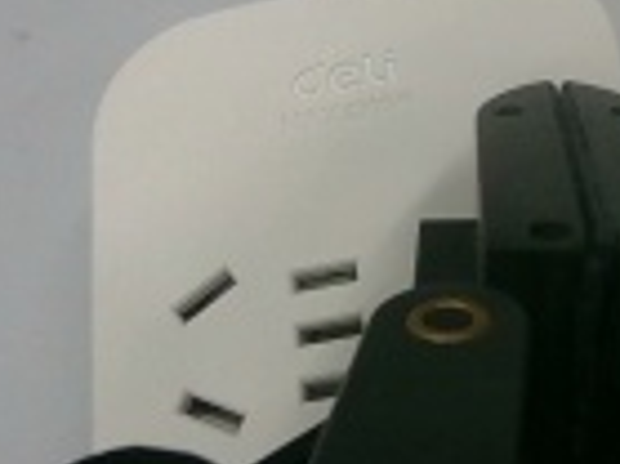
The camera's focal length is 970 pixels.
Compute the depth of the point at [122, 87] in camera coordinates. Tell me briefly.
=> That's 13.6 centimetres.
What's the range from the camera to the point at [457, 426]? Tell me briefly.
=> I'd say 6.4 centimetres.
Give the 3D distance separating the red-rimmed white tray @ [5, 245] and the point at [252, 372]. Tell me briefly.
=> There isn't a red-rimmed white tray in this view.
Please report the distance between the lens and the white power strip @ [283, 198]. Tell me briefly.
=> The camera is 12.3 centimetres from the white power strip @ [283, 198].
